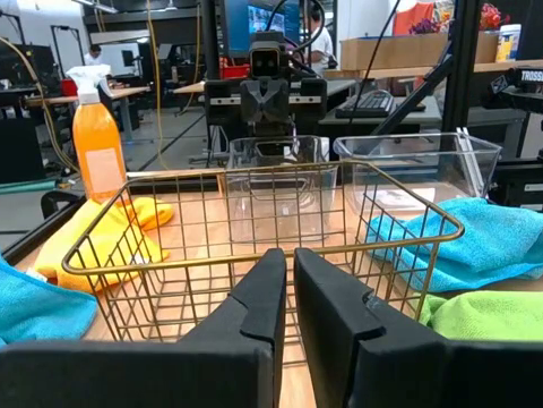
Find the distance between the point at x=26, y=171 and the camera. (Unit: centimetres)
387.9 cm
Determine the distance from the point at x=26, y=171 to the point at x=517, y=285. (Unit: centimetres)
457.9 cm
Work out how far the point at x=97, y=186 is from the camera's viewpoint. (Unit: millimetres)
642 mm
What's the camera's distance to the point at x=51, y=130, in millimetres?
4225 mm
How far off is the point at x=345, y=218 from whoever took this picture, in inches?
23.8 in
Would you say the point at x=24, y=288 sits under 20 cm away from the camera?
No
